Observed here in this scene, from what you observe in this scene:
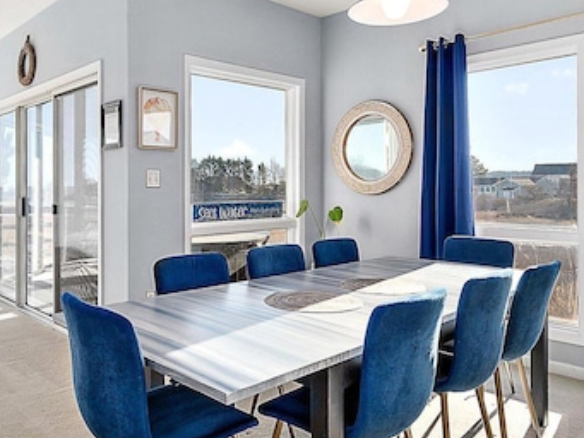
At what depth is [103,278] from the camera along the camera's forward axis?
389 cm

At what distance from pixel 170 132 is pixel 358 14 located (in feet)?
5.78

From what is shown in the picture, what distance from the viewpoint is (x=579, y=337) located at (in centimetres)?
343

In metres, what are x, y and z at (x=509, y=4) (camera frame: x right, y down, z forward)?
(1.52, -1.50, 3.75)

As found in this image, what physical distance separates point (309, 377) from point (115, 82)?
2953 millimetres

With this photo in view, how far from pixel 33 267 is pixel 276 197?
2.53m

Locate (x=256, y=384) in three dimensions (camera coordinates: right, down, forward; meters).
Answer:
(-0.08, 0.40, 1.28)

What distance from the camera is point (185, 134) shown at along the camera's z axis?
13.1 feet

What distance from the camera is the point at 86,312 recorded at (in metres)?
1.45

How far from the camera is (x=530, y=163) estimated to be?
148 inches

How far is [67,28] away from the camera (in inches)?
175

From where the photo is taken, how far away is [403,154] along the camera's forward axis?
4.41 metres

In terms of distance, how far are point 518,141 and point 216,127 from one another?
2.34 m

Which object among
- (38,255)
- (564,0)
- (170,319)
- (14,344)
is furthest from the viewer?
(38,255)

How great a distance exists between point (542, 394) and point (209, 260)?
72.4 inches

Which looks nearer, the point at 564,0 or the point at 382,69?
the point at 564,0

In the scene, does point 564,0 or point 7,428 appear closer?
point 7,428

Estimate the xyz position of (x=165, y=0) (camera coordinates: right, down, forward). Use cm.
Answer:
(-90, -155, 389)

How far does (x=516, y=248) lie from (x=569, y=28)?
59.2 inches

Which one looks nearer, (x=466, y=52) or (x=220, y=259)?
(x=220, y=259)

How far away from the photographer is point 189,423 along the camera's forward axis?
1666mm

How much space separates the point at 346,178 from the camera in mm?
4865

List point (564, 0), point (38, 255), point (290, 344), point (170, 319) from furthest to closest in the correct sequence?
point (38, 255) > point (564, 0) > point (170, 319) > point (290, 344)
